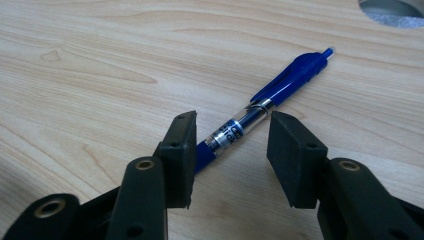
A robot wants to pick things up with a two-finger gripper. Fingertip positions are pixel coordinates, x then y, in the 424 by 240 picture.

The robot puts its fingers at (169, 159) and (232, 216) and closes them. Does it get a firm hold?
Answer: No

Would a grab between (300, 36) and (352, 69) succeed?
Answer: No

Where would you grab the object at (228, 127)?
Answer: [[242, 86], [293, 127]]

